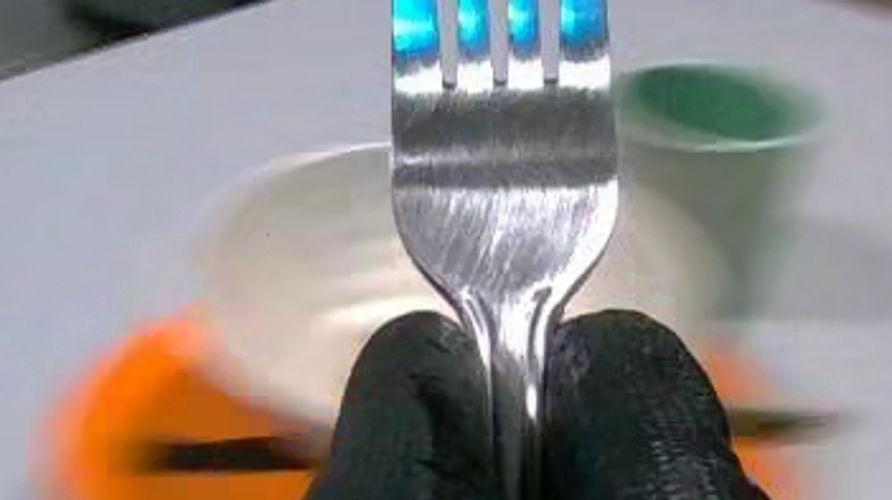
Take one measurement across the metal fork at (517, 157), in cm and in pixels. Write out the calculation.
True span ≈ 2.5 cm
Endpoints: (392, 157), (616, 157)
Span in the image = 616 − 392 = 224 px
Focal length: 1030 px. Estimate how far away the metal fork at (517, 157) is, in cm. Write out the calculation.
Distance from the camera = focal length × true span / span in the image = 1030 × 2.5 / 224 = 11.5 cm
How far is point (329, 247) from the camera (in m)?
0.326
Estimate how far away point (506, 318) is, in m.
0.106
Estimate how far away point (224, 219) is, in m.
0.308
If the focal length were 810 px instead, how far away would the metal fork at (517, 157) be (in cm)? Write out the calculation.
Distance from the camera = focal length × true span / span in the image = 810 × 2.5 / 224 = 9.0 cm
